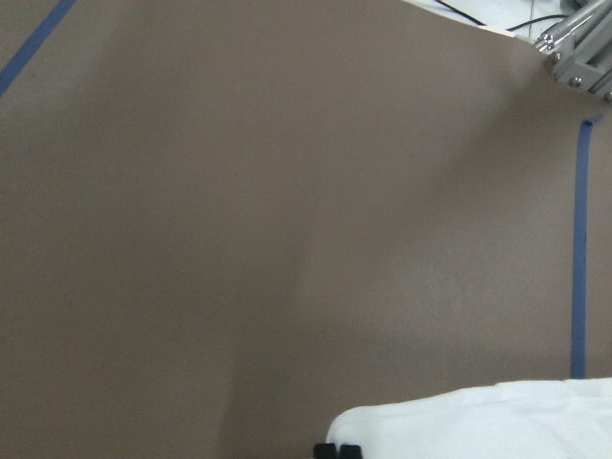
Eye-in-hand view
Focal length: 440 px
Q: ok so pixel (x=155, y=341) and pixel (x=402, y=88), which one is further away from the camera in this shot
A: Pixel (x=402, y=88).
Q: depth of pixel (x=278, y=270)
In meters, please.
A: About 0.264 m.
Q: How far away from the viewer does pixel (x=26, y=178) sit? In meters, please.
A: About 0.258 m.
